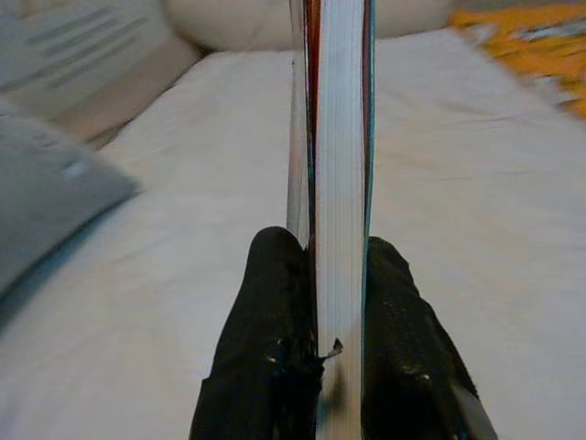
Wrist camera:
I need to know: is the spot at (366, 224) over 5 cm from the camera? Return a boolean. true
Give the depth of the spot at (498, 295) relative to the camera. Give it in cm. 31.9 cm
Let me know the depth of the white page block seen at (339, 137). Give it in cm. 6.8 cm
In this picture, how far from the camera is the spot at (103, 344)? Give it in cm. 31.2 cm
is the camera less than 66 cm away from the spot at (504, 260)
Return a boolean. true
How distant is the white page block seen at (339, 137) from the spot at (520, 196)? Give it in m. 0.431 m
